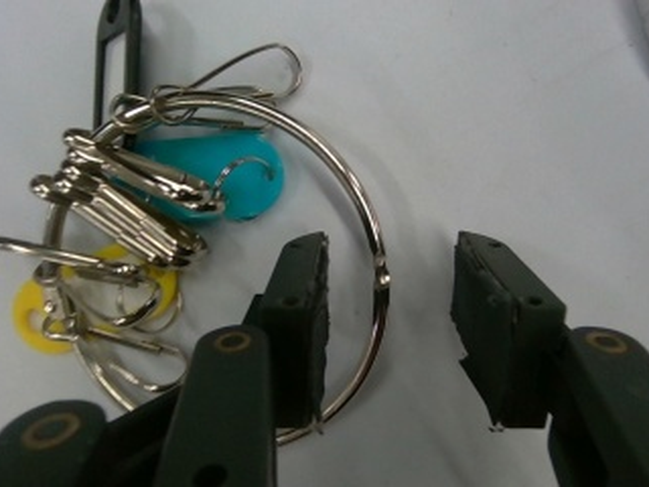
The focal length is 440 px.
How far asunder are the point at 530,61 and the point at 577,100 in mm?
15

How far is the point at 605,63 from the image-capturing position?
10.7 cm

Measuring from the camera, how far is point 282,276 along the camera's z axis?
80mm

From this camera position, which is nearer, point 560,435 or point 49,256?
point 560,435

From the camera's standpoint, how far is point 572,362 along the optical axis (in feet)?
0.198

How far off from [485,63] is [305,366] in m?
0.089

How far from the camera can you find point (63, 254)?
0.365 feet

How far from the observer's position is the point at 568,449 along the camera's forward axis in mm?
60

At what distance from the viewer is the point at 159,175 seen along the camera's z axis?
104 mm

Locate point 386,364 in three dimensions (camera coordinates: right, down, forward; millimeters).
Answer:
(16, 31, 113)

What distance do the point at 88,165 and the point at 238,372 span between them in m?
0.071

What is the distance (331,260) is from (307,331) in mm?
45

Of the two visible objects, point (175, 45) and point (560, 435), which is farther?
point (175, 45)

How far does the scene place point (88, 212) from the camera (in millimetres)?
110

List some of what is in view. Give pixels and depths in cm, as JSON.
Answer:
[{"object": "yellow tag", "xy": [33, 305], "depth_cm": 12.3}, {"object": "teal tag", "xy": [246, 197], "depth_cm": 11.4}]

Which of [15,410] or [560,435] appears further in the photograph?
[15,410]

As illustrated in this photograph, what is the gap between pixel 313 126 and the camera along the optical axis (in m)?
0.117

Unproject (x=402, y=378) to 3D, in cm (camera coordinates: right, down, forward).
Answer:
(2.0, 3.5, 11.3)
